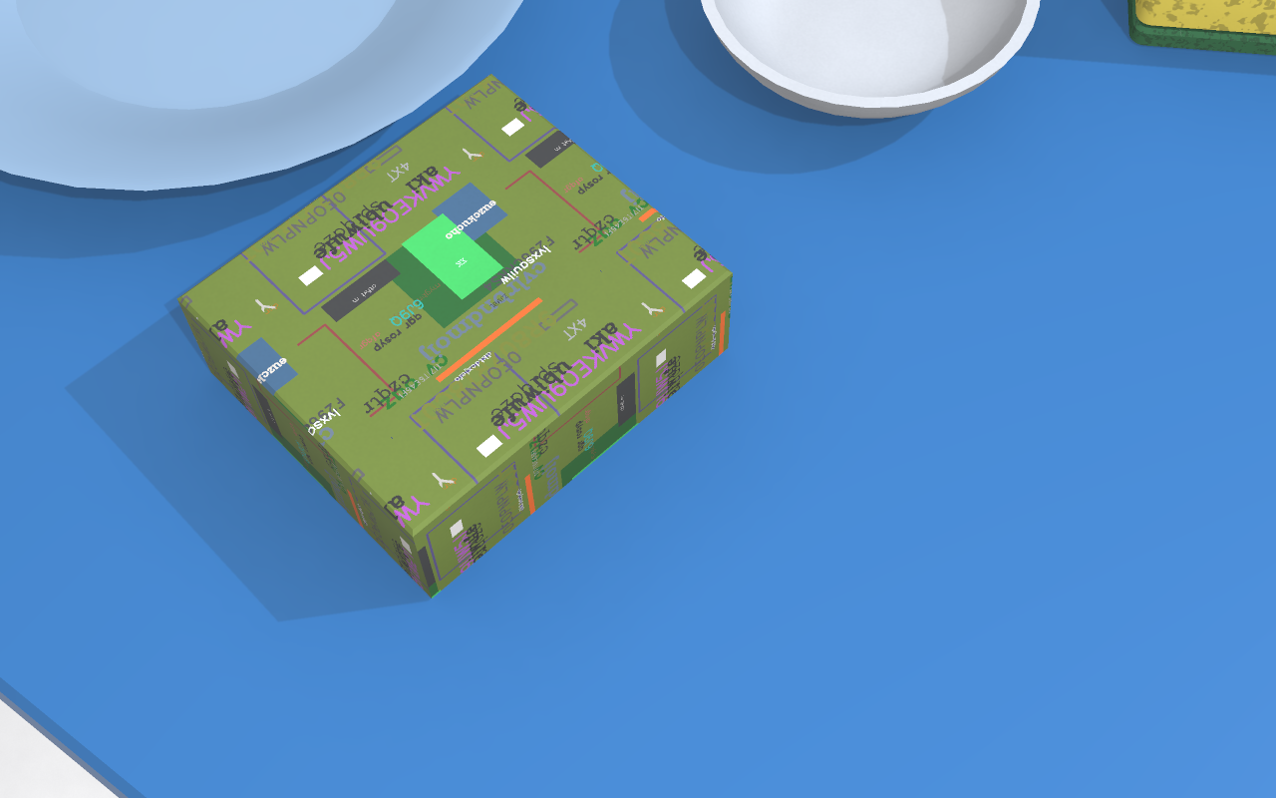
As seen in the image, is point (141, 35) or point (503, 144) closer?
point (503, 144)

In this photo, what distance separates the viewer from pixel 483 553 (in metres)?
0.337

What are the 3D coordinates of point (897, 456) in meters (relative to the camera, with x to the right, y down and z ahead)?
(0.055, 0.012, 0.348)

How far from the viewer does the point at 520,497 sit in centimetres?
33.2

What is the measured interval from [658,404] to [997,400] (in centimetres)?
7.3

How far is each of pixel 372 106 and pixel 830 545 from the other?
0.143m

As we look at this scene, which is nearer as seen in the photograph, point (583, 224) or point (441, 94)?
point (583, 224)

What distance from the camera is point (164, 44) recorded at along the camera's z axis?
15.90 inches

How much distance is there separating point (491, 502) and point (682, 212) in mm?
94

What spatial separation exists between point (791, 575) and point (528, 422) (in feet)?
0.205

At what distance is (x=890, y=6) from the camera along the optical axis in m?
0.406

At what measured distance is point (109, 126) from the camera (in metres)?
0.384

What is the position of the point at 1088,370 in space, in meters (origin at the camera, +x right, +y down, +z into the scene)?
(0.097, -0.006, 0.358)

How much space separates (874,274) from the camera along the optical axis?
0.371 m

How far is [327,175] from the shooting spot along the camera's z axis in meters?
0.388

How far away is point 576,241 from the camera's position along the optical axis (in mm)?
340

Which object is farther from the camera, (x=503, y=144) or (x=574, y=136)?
(x=574, y=136)

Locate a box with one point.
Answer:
(462,327)
